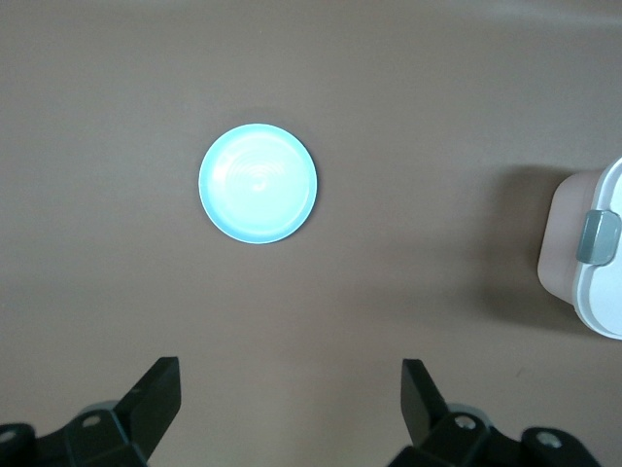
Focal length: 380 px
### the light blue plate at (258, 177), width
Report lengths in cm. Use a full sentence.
The true width of the light blue plate at (258, 177) is 18.5 cm.

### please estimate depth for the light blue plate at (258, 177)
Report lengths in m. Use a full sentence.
From where the picture was taken, the light blue plate at (258, 177) is about 0.598 m away.

